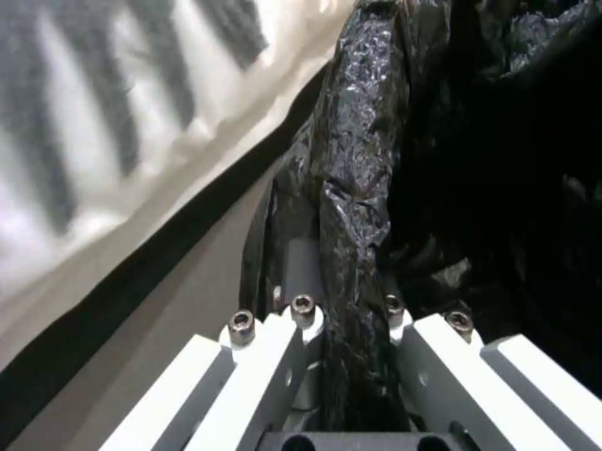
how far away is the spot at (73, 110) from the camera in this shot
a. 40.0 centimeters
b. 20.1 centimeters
b.
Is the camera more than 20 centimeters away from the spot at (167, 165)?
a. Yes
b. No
a.
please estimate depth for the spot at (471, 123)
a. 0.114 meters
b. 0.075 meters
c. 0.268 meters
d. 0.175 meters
d.
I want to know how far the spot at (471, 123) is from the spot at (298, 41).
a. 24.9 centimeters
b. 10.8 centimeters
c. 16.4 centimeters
a.
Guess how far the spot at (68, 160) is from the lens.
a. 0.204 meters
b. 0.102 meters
a.
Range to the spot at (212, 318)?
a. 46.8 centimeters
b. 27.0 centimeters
a.
